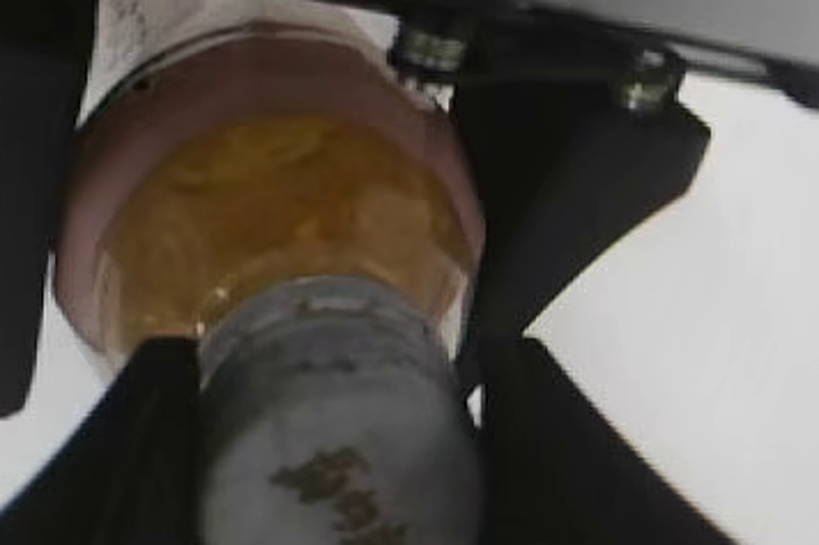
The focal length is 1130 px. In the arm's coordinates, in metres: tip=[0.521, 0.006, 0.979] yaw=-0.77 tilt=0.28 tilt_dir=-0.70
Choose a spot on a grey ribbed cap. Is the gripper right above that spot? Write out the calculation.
Grey ribbed cap: at (339, 479)
Going straight down, the gripper lands at: (344, 431)
Error right in the image: about -0.007 m
Error up in the image: about 0.010 m (as if seen from straight overhead; perspective puts the point's pixel below the landing spot)
Image right, in the arm's axes = (cos(yaw), sin(yaw)) = (cos(-0.77), sin(-0.77)) = (0.718, -0.696)
Image up, in the arm's axes = (-sin(yaw), cos(yaw)) = (0.696, 0.718)
Move = error right * image right + error up * image up = -0.007 * (0.718, -0.696) + 0.010 * (0.696, 0.718) = (0.002, 0.012) m
Target = tip + move = (0.521, 0.006) + (0.002, 0.012) = (0.523, 0.018) m
Distance to move = sqrt(0.002^2 + 0.012^2) = 0.012 m
Lined up (within 0.02 m)? 0.012 < 0.02, so yes
